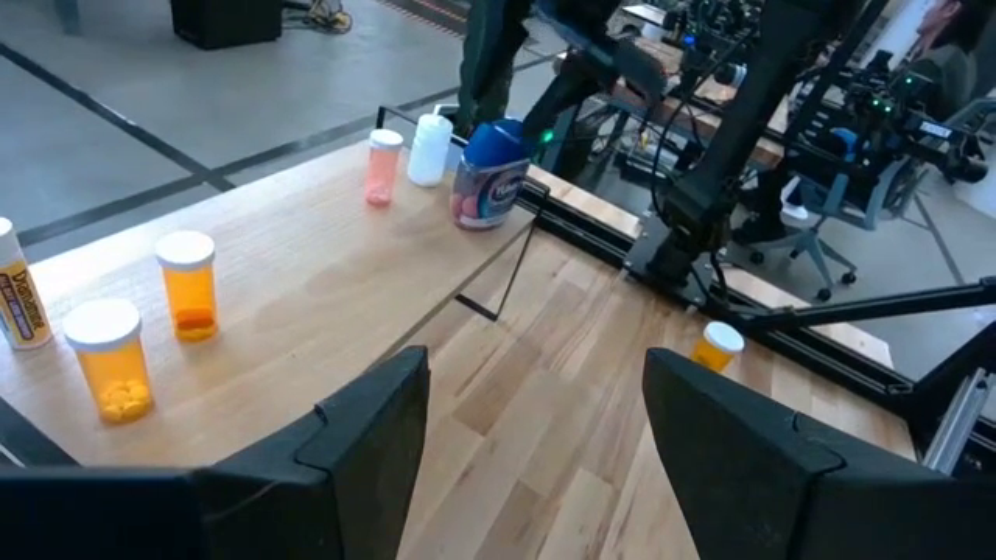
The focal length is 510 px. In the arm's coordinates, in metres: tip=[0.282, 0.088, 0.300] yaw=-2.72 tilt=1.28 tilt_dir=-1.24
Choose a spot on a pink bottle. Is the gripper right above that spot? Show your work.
Pink bottle: at (385, 139)
Spot straight below the gripper: below the picture
Gap right in the picture ≈ -0.082 m
Gap up in the picture ≈ 0.327 m
Picture right, in the arm's axes = (cos(yaw), sin(yaw)) = (cos(-2.72), sin(-2.72)) = (-0.912, -0.409)
Picture up, in the arm's axes = (-sin(yaw), cos(yaw)) = (0.409, -0.912)
Move = gap right × picture right + gap up × picture up = -0.082 × (-0.912, -0.409) + 0.327 × (0.409, -0.912) = (0.209, -0.265) m
Target = tip + move = (0.282, 0.088) + (0.209, -0.265) = (0.491, -0.177) m
Distance to move = √(0.209² + (-0.265)²) = 0.337 m
Lined up (within 0.02 m)? 0.337 ≥ 0.02, so no
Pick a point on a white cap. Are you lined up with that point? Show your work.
White cap: at (101, 325)
Spot straight below the gripper: below the picture
Gap right in the picture ≈ -0.158 m
Gap up in the picture ≈ 0.083 m
Picture right, in the arm's axes = (cos(yaw), sin(yaw)) = (cos(-2.72), sin(-2.72)) = (-0.912, -0.409)
Picture up, in the arm's axes = (-sin(yaw), cos(yaw)) = (0.409, -0.912)
Move = gap right × picture right + gap up × picture up = -0.158 × (-0.912, -0.409) + 0.083 × (0.409, -0.912) = (0.178, -0.011) m
Target = tip + move = (0.282, 0.088) + (0.178, -0.011) = (0.460, 0.077) m
Distance to move = √(0.178² + (-0.011)²) = 0.178 m
Lined up (within 0.02 m)? 0.178 ≥ 0.02, so no
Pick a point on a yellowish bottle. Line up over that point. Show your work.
Yellowish bottle: at (25, 327)
Spot straight below the gripper: below the picture
Gap right in the picture ≈ -0.219 m
Gap up in the picture ≈ 0.113 m
Picture right, in the arm's axes = (cos(yaw), sin(yaw)) = (cos(-2.72), sin(-2.72)) = (-0.912, -0.409)
Picture up, in the arm's axes = (-sin(yaw), cos(yaw)) = (0.409, -0.912)
Move = gap right × picture right + gap up × picture up = -0.219 × (-0.912, -0.409) + 0.113 × (0.409, -0.912) = (0.246, -0.013) m
Target = tip + move = (0.282, 0.088) + (0.246, -0.013) = (0.528, 0.075) m
Distance to move = √(0.246² + (-0.013)²) = 0.246 m
Lined up to begin with (within 0.02 m)? 0.246 ≥ 0.02, so no
